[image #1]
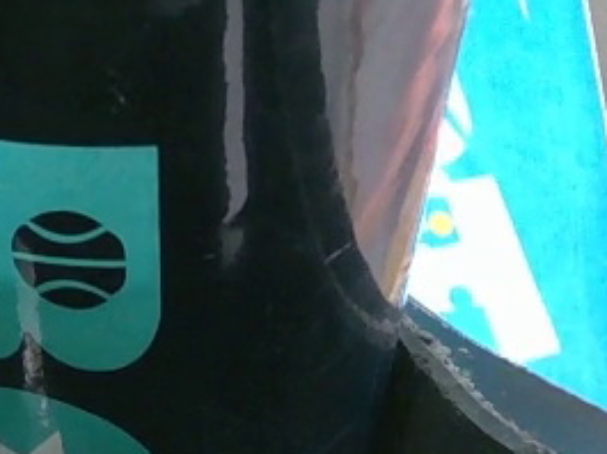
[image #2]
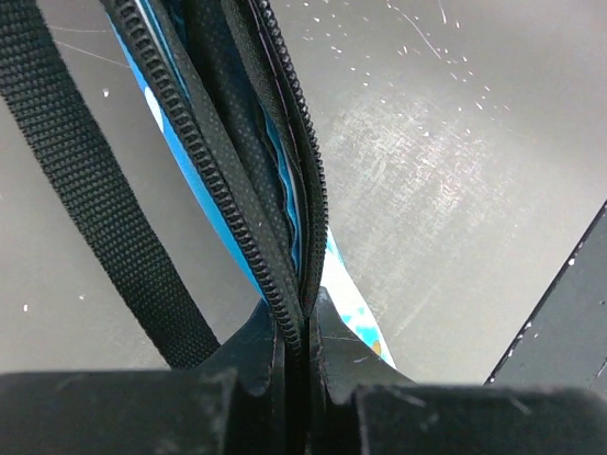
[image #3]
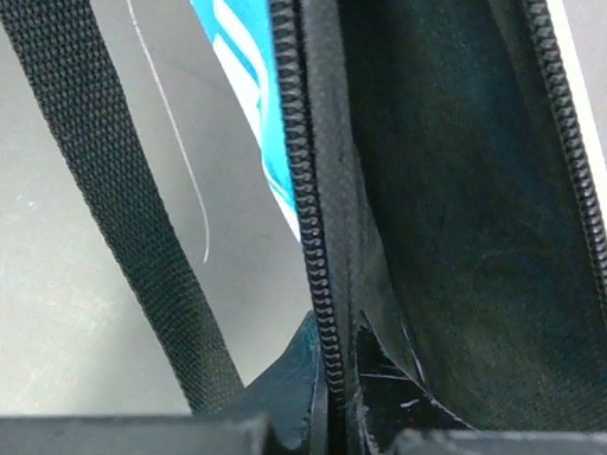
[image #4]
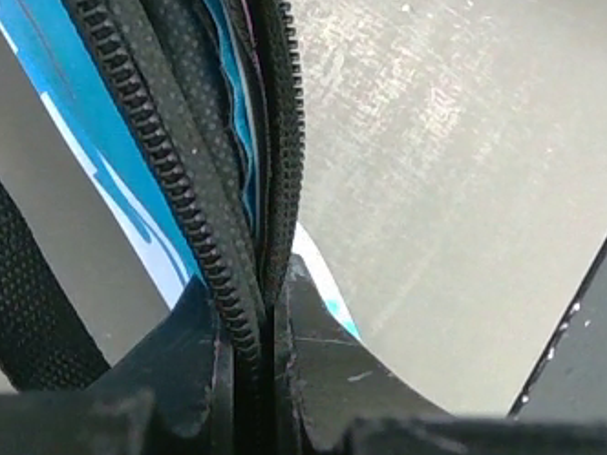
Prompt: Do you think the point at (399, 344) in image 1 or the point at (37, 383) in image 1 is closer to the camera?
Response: The point at (37, 383) in image 1

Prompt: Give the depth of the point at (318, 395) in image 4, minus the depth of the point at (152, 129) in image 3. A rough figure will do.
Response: -24 cm

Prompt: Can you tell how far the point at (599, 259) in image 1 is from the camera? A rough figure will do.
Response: ~43 cm

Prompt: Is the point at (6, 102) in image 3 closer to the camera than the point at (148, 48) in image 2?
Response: No

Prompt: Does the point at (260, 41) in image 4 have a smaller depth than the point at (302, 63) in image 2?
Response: Yes

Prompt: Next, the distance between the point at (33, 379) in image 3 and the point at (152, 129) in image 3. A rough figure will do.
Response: ~16 cm

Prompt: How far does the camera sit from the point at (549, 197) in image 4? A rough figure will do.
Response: ~32 cm

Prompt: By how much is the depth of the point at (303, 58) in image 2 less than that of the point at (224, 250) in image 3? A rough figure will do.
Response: 5 cm

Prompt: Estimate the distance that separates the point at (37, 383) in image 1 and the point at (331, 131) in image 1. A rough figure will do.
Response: ~4 cm

